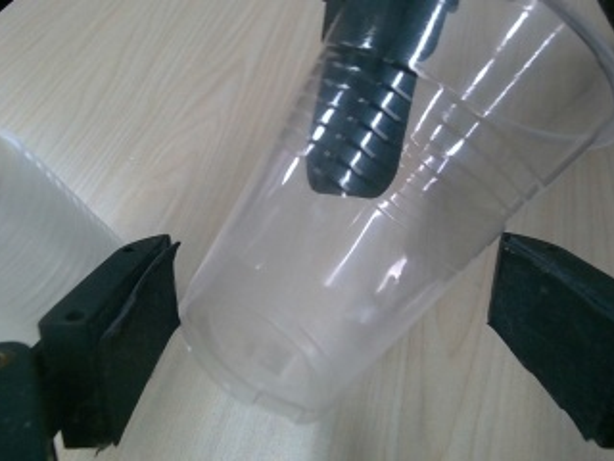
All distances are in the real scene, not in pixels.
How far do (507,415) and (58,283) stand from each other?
17.1cm

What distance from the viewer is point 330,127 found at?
110 millimetres

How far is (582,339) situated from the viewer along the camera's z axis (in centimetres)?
7.3

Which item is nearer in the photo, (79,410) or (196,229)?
(79,410)

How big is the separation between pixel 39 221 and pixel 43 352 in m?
0.095

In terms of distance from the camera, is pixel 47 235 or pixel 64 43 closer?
pixel 47 235

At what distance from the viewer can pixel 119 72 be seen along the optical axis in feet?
1.108

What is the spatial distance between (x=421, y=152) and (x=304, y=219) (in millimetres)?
35

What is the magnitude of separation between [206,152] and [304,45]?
0.382 ft

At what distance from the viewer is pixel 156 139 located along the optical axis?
0.912 feet

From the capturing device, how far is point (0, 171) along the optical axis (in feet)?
0.424

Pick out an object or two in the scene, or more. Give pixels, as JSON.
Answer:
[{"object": "single clear plastic cup", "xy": [384, 221]}]

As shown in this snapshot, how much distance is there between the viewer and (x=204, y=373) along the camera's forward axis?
0.593 feet

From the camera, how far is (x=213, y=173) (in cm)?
24.9

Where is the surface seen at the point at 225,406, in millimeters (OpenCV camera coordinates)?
(-34, 73, 171)

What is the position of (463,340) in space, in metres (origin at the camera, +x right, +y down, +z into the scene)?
(0.063, 0.044, 0.169)

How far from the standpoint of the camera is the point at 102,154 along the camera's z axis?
11.04 inches

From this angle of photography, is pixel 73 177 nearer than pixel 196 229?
No
